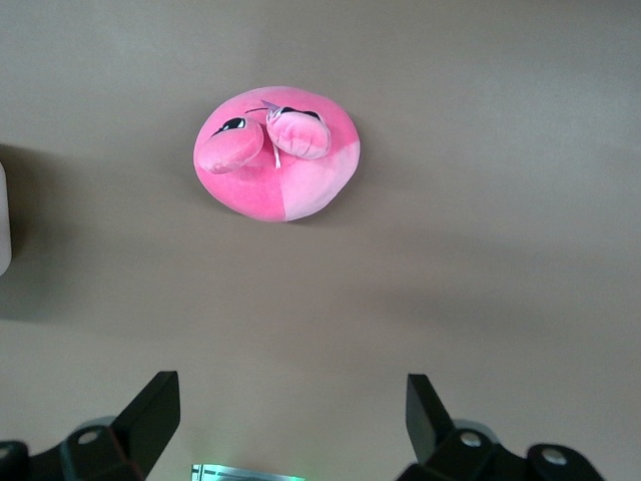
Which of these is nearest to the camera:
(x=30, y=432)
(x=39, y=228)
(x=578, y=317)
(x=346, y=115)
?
(x=346, y=115)

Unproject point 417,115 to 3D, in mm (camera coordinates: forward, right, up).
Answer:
(498, 121, 163)

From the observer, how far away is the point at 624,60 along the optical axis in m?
0.480

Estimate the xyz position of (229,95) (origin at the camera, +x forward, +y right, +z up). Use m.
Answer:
(0.490, -0.118, 0.186)

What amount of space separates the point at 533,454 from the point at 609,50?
1.856 feet

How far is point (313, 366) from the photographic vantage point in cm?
60.3

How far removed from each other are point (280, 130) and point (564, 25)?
15.73 inches

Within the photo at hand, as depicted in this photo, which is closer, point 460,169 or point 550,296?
point 460,169

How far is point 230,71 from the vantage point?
482mm

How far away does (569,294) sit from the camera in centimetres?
57.0

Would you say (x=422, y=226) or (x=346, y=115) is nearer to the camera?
(x=346, y=115)

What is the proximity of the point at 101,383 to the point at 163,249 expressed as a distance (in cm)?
25.8

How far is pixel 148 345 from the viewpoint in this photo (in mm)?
593

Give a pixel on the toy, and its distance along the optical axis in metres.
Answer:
(275,151), 0.355 metres

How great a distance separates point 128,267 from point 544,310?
616 mm

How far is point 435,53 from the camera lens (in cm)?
47.7

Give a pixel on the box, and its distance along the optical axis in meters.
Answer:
[3,220], 0.503 meters

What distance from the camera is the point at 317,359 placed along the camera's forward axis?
23.61 inches

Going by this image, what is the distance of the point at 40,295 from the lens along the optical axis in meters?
0.569
